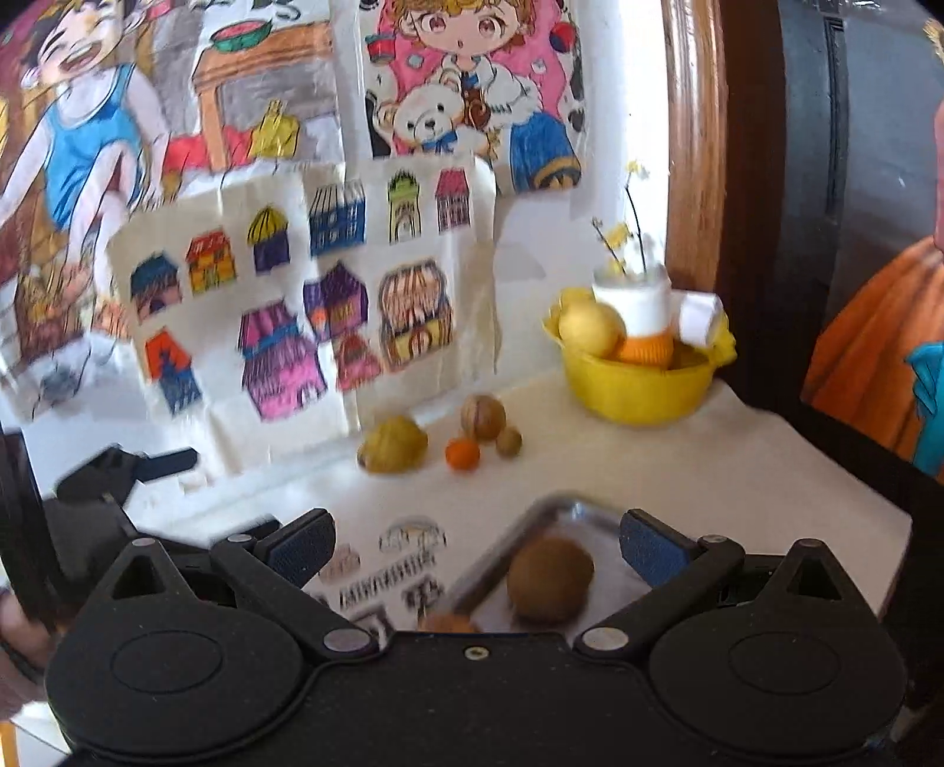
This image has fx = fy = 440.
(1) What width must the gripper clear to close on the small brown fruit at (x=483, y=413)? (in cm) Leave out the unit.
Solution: 4.8
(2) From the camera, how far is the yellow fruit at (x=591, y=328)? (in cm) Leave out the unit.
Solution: 40.3
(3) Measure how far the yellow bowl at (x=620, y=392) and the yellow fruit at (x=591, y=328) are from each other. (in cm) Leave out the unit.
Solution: 7.4
